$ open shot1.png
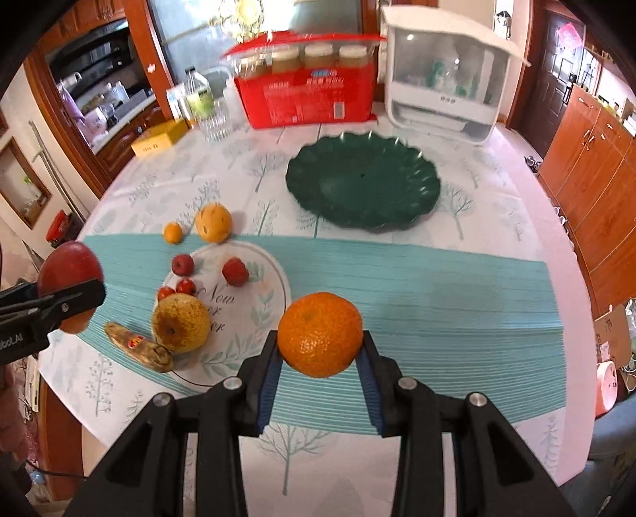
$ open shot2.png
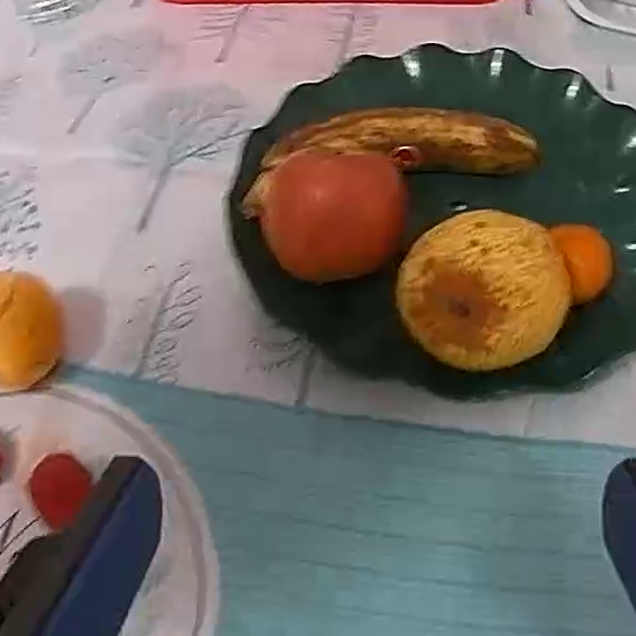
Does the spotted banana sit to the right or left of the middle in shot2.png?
Right
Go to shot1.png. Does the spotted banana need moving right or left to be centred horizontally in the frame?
Right
